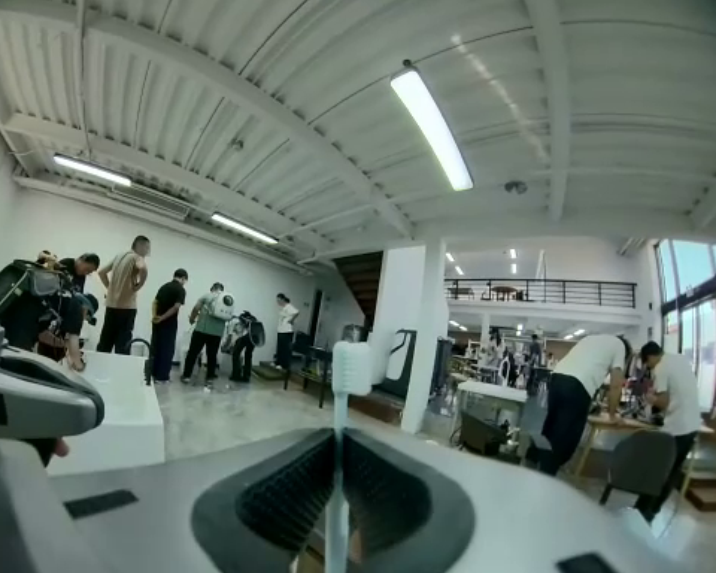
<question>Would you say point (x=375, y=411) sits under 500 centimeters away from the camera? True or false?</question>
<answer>true</answer>
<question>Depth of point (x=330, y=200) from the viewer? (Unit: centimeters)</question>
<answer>286.0 centimeters</answer>
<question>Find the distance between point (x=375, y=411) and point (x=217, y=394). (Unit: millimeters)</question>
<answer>2169 millimeters</answer>
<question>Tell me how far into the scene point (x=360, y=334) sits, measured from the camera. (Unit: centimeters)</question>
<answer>447.3 centimeters</answer>
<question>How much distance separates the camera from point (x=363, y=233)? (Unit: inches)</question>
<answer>142.6 inches</answer>
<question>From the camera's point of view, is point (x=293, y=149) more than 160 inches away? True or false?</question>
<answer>false</answer>
